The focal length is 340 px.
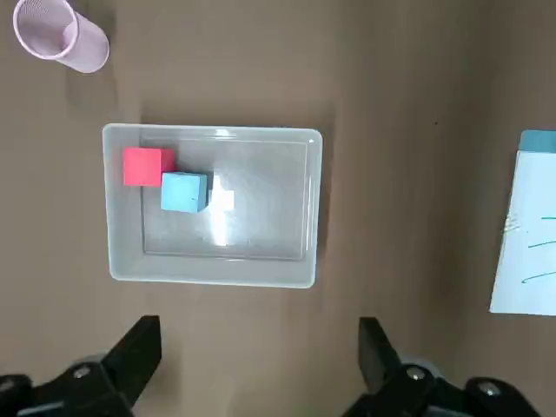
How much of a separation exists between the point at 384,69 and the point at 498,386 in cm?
56.6

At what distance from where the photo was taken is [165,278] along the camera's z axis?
53.4 cm

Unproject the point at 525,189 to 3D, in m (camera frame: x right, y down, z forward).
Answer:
(0.434, -0.042, 0.589)

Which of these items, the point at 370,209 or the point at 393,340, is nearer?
the point at 370,209

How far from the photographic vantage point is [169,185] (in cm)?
54.2

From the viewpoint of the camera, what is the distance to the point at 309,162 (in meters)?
0.586

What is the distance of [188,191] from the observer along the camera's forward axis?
0.544 m

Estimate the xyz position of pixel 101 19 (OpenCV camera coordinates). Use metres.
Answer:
(-0.299, -0.325, 0.559)

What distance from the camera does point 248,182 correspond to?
0.597 metres

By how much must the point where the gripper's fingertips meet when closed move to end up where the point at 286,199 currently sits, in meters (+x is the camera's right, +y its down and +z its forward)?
(0.020, -0.075, 0.445)

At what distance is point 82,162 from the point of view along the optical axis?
599 millimetres

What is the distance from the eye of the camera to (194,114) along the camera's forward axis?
0.582m

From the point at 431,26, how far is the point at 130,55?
0.504m

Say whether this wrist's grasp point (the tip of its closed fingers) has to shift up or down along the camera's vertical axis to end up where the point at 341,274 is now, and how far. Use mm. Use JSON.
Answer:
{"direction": "down", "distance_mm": 62}

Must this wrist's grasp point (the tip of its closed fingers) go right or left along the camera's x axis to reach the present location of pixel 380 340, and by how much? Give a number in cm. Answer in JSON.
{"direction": "right", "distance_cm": 4.4}

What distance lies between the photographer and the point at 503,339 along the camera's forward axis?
2.100ft

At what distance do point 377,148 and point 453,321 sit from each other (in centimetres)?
36.0

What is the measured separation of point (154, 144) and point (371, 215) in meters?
0.405

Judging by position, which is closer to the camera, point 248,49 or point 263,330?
point 248,49

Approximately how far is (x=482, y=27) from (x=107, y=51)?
62.4 centimetres

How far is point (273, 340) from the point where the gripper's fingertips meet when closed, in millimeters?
531

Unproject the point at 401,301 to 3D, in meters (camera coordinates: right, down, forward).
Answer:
(0.230, 0.166, 0.631)

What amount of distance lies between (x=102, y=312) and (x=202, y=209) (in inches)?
11.36

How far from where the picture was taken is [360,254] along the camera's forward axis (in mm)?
616
